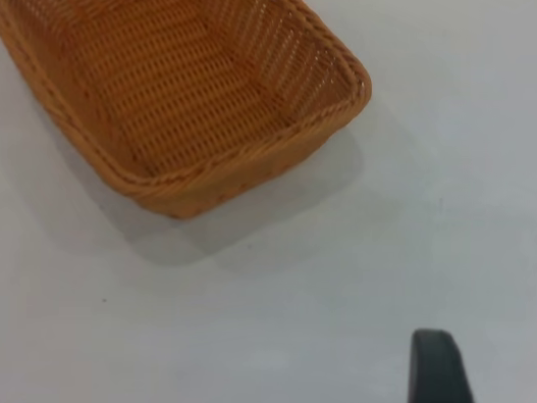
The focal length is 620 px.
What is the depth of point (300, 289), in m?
0.459
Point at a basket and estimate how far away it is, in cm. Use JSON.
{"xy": [194, 82], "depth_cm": 54.1}
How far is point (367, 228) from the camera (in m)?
0.490
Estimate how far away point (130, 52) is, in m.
0.551
